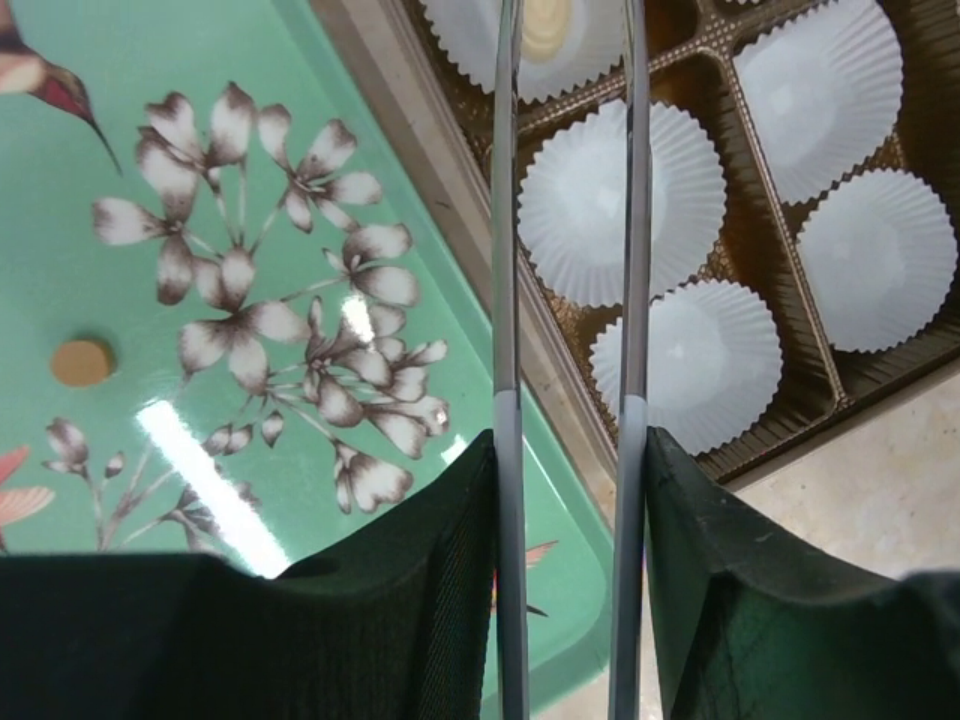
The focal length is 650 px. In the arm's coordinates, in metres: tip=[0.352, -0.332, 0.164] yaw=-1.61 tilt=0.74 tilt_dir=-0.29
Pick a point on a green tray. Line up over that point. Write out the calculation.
Green tray: pixel (203, 479)
Where the gripper would land: (504, 357)
Error right in the picture ≈ -0.125 m
Error up in the picture ≈ -0.047 m
Picture right, in the arm's axes = (cos(yaw), sin(yaw)) = (cos(-1.61), sin(-1.61)) = (-0.039, -0.999)
Picture up, in the arm's axes = (-sin(yaw), cos(yaw)) = (0.999, -0.039)
Move = error right * picture right + error up * picture up = -0.125 * (-0.039, -0.999) + (-0.047) * (0.999, -0.039) = (-0.042, 0.127) m
Goal = tip + move = (0.352, -0.332) + (-0.042, 0.127) = (0.310, -0.205) m
Distance to move = sqrt((-0.042)^2 + 0.127^2) = 0.134 m
Already lined up (within 0.02 m)? 0.134 >= 0.02, so no
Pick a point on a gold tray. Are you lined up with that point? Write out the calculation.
Gold tray: pixel (957, 119)
Where the gripper would land: (504, 357)
Error right in the picture ≈ 0.181 m
Error up in the picture ≈ 0.099 m
Picture right, in the arm's axes = (cos(yaw), sin(yaw)) = (cos(-1.61), sin(-1.61)) = (-0.039, -0.999)
Picture up, in the arm's axes = (-sin(yaw), cos(yaw)) = (0.999, -0.039)
Move = error right * picture right + error up * picture up = 0.181 * (-0.039, -0.999) + 0.099 * (0.999, -0.039) = (0.092, -0.185) m
Goal = tip + move = (0.352, -0.332) + (0.092, -0.185) = (0.444, -0.517) m
Distance to move = sqrt(0.092^2 + (-0.185)^2) = 0.207 m
Lined up (within 0.02 m)? 0.207 >= 0.02, so no
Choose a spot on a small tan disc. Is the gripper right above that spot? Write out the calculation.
Small tan disc: pixel (83, 363)
Where the gripper would land: (504, 357)
Error right in the picture ≈ -0.159 m
Error up in the picture ≈ 0.004 m
Picture right, in the arm's axes = (cos(yaw), sin(yaw)) = (cos(-1.61), sin(-1.61)) = (-0.039, -0.999)
Picture up, in the arm's axes = (-sin(yaw), cos(yaw)) = (0.999, -0.039)
Move = error right * picture right + error up * picture up = -0.159 * (-0.039, -0.999) + 0.004 * (0.999, -0.039) = (0.010, 0.159) m
Goal = tip + move = (0.352, -0.332) + (0.010, 0.159) = (0.362, -0.173) m
Distance to move = sqrt(0.010^2 + 0.159^2) = 0.159 m
Lined up (within 0.02 m)? 0.159 >= 0.02, so no
